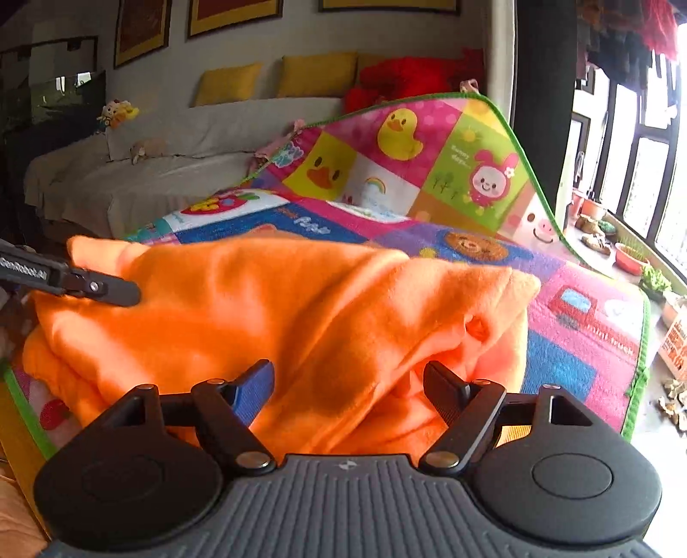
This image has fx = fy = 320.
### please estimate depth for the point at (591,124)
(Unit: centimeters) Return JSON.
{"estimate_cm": 245.5}

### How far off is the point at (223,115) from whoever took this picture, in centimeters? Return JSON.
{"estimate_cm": 139.7}

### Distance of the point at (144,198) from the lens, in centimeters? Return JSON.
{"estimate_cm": 96.9}

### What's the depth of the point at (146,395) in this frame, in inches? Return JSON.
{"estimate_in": 2.9}

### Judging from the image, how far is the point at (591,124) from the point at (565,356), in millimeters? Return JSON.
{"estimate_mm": 3905}

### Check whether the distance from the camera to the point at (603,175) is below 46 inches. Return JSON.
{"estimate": false}

